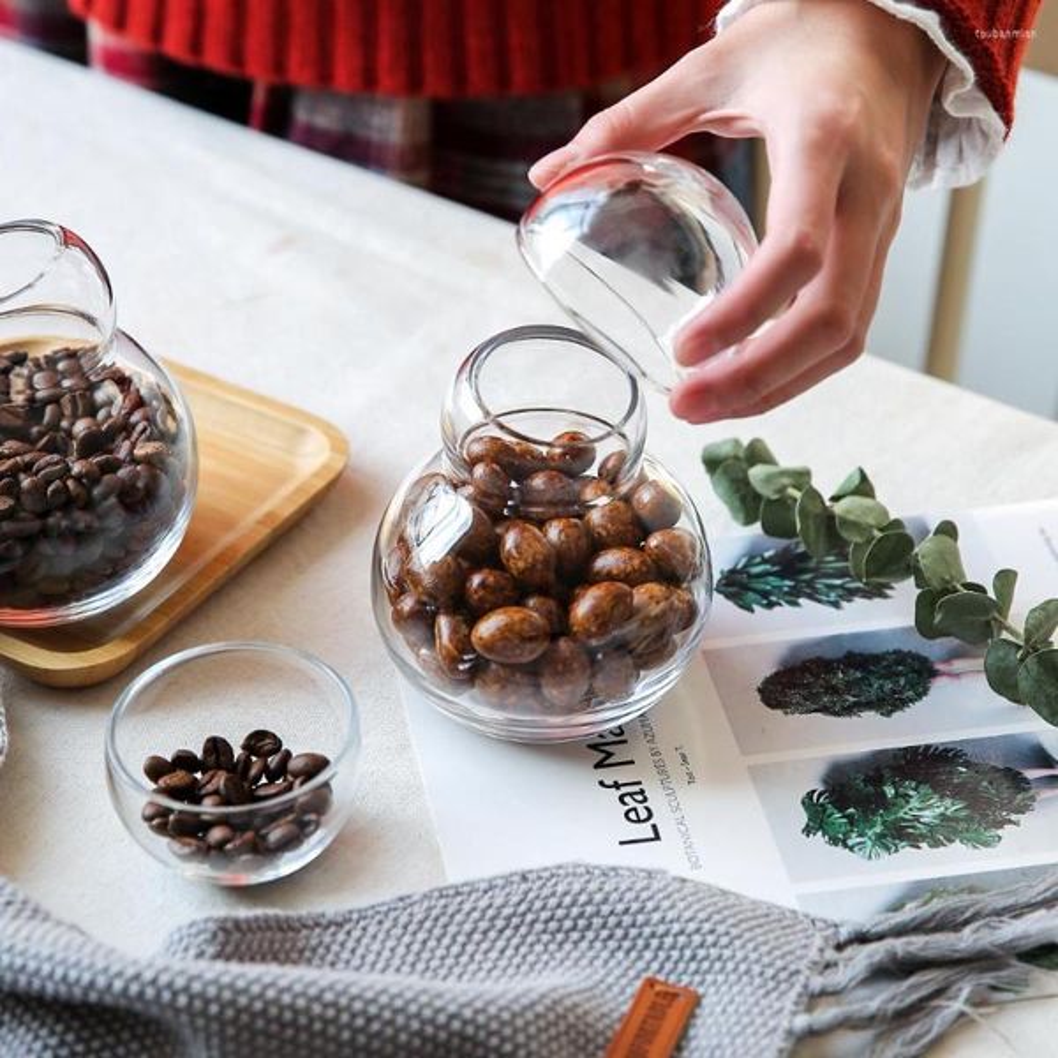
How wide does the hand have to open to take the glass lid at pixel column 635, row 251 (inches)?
2.4 inches.

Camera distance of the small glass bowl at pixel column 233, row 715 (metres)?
0.703 metres.

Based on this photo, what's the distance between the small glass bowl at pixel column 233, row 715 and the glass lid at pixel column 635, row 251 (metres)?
0.174 metres.

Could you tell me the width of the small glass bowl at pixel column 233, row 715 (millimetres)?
72 millimetres.

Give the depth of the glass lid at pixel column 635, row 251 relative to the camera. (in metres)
0.670 metres.

